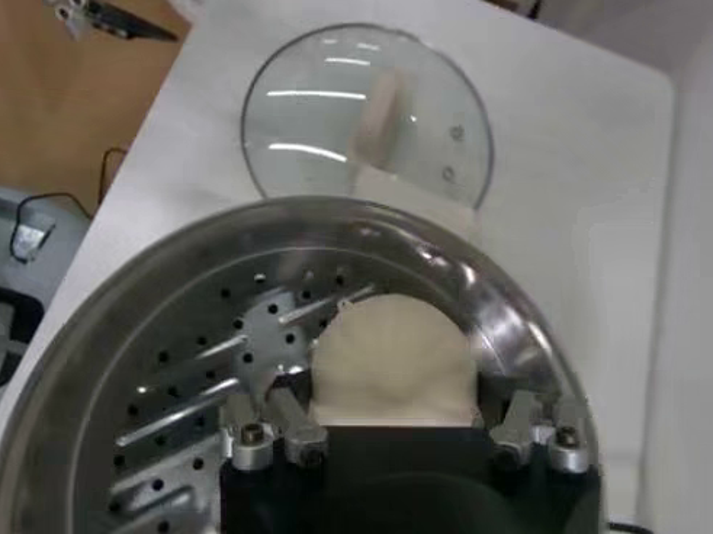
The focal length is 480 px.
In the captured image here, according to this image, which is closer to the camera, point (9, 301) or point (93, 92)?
point (9, 301)

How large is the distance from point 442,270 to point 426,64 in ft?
1.219

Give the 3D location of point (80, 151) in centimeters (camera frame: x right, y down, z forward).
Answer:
(-68.4, -28.6, 119.6)

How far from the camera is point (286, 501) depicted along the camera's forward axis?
0.131 meters

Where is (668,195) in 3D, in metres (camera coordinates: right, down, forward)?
(0.381, -0.088, 0.565)

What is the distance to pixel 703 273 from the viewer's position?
484mm

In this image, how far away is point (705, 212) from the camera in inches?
20.10

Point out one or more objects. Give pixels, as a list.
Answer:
- held baozi (388,356)

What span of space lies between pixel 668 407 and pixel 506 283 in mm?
327

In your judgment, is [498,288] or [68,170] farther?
[68,170]

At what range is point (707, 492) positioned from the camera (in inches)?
15.54

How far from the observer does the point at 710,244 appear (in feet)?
1.594

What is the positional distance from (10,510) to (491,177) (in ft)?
1.616

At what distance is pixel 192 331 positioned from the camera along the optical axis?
306 mm

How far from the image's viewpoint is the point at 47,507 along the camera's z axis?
0.247 metres

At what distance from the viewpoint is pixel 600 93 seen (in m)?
0.593

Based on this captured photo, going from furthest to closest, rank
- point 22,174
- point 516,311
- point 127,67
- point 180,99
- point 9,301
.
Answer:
point 127,67 → point 22,174 → point 9,301 → point 180,99 → point 516,311

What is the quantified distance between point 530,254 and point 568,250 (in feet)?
0.154
